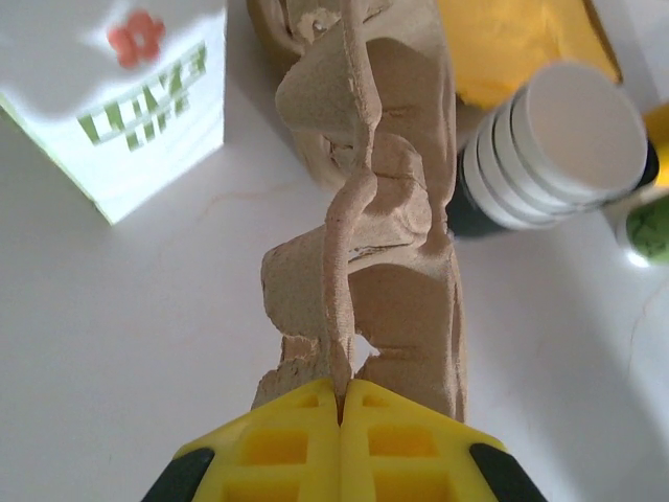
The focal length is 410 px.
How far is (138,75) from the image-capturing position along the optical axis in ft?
0.621

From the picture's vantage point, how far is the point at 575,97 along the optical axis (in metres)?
0.242

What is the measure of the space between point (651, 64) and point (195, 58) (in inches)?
23.55

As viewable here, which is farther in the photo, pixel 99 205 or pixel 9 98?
pixel 99 205

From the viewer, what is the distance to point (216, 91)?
0.847 feet

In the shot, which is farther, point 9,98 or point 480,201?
point 480,201

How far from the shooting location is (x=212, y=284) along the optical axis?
315 mm

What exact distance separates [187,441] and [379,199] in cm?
24.8

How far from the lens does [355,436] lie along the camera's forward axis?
0.219ft

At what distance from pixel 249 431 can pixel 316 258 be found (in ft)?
0.131

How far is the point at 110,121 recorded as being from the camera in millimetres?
200

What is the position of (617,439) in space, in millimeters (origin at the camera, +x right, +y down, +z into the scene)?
(266, 178, 383)

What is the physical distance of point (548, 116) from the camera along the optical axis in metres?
0.233

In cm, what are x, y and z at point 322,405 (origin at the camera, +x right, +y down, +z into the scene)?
(-0.2, 3.0, 7.9)

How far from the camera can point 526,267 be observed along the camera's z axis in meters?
0.399

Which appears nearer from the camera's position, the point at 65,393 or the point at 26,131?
the point at 26,131

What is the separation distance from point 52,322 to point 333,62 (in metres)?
0.273

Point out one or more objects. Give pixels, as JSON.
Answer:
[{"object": "brown pulp cup carrier", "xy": [366, 209]}]
